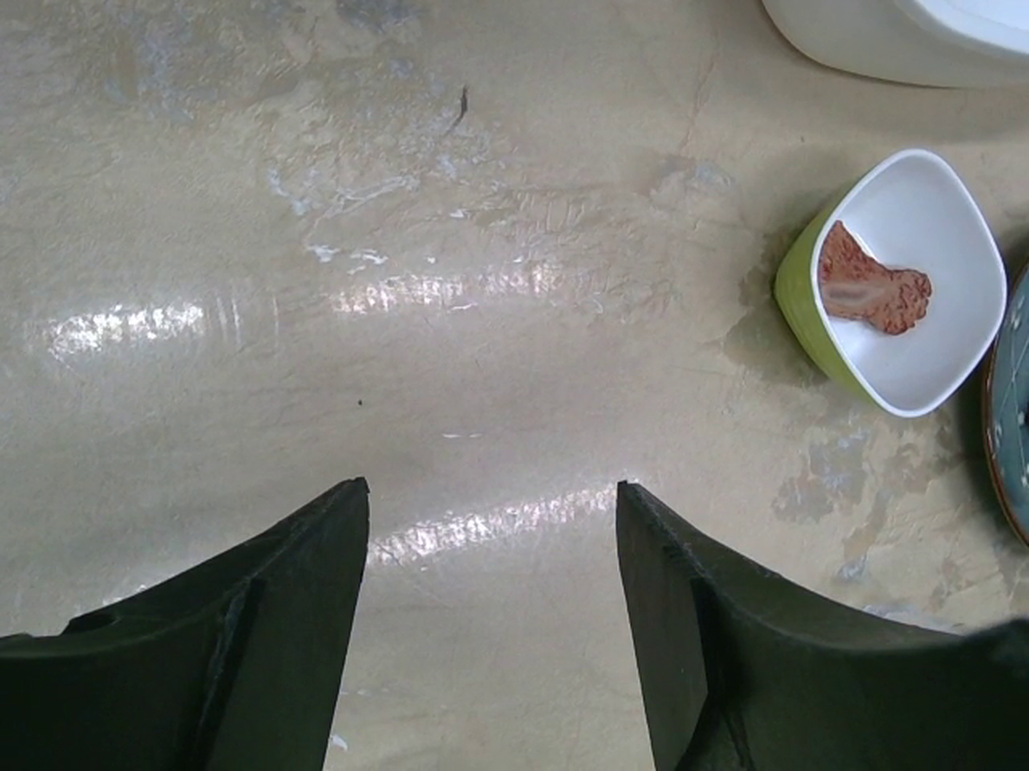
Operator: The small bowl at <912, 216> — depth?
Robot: Approximately 29.2 centimetres.
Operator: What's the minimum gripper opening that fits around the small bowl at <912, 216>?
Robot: Approximately 10.2 centimetres.
